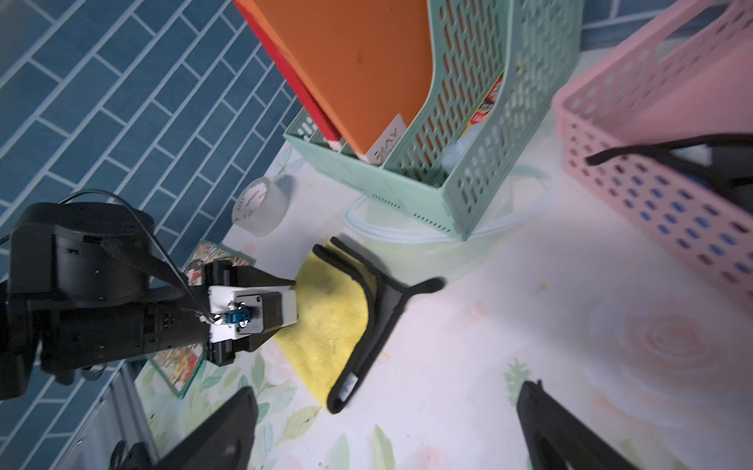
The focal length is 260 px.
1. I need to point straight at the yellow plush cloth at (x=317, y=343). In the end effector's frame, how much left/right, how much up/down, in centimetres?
left by 8 centimetres, down by 16 centimetres
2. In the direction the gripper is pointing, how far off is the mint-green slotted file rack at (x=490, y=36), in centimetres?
about 32 centimetres
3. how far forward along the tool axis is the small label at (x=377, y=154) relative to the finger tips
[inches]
about 10 inches
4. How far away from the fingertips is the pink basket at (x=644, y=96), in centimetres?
about 34 centimetres
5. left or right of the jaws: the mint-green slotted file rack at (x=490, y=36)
right
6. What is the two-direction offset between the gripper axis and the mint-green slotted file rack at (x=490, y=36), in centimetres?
right by 13 centimetres, up by 15 centimetres
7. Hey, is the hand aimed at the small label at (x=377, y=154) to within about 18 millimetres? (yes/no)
no
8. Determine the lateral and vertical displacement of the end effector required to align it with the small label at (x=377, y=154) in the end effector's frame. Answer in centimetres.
left by 1 centimetre, up by 4 centimetres
